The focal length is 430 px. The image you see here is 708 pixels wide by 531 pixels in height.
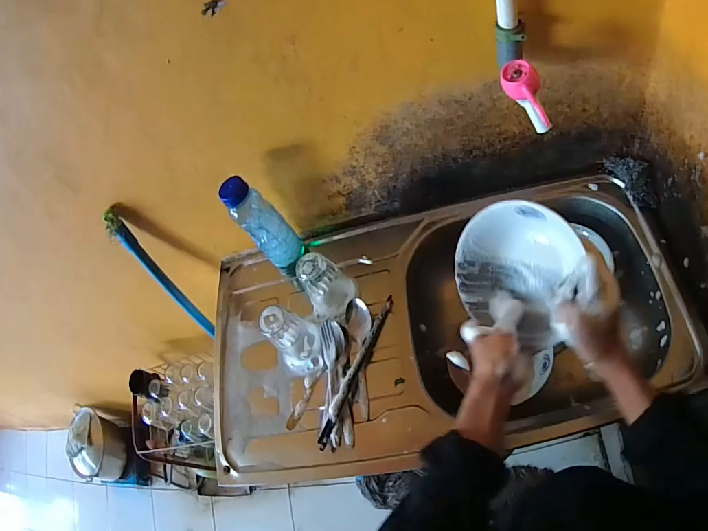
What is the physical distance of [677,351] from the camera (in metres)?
0.421

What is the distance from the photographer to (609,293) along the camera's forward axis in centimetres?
35.9

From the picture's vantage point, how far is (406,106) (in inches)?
20.41

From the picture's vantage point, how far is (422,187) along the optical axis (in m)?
0.667

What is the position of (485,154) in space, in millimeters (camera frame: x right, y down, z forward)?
(187, -165, 589)

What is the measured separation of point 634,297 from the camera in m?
0.546

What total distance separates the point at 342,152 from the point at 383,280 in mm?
203

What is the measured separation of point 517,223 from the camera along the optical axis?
1.504 feet

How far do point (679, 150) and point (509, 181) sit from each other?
0.916ft

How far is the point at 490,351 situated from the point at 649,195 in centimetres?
37.3

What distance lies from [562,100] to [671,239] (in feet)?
0.876

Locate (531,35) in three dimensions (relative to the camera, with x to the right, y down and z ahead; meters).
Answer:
(0.192, -0.281, 0.422)

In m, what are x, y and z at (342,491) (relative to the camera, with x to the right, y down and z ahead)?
(-0.084, 0.758, 1.311)

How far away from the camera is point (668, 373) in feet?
1.350

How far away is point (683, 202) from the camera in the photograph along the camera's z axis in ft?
1.440

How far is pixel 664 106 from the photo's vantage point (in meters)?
0.429

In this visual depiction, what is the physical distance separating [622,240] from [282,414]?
0.590m

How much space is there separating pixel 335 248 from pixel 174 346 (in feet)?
1.888
